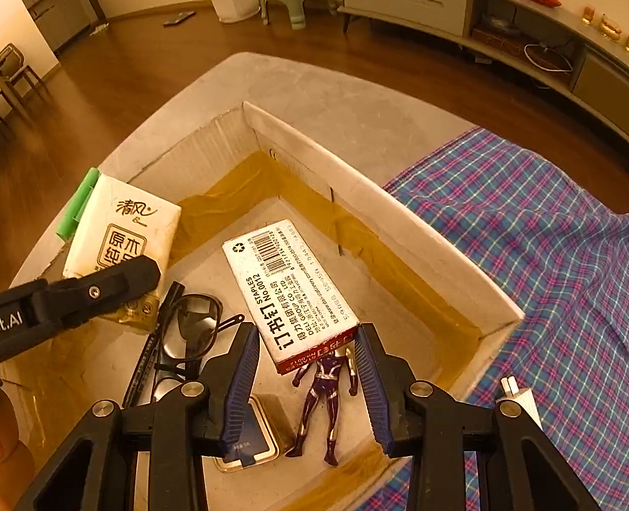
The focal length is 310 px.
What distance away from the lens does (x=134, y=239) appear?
13.6 cm

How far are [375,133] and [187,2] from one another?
121.63 inches

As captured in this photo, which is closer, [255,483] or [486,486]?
[486,486]

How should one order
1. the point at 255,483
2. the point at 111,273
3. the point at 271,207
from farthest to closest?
1. the point at 271,207
2. the point at 255,483
3. the point at 111,273

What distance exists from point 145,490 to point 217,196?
0.280m

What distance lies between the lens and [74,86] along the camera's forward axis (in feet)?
5.699

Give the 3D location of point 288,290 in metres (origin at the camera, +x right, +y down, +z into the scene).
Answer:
(-0.011, 0.015, 0.126)

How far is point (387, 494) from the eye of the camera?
0.177 m

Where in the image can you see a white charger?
(519, 400)

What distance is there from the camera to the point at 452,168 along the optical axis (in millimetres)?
295

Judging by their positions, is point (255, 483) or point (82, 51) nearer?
point (255, 483)

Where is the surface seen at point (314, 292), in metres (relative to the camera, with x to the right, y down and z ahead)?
(0.000, 0.015, 0.125)

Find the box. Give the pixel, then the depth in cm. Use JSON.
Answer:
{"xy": [386, 213], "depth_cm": 14.9}

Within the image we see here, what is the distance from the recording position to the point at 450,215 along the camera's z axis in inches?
9.93

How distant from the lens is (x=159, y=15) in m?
2.144

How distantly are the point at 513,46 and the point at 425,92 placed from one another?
45.8 cm

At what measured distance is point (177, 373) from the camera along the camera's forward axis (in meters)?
0.216

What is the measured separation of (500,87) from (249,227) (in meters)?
1.331

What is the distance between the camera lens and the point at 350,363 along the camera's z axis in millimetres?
218

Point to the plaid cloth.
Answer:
[581, 288]
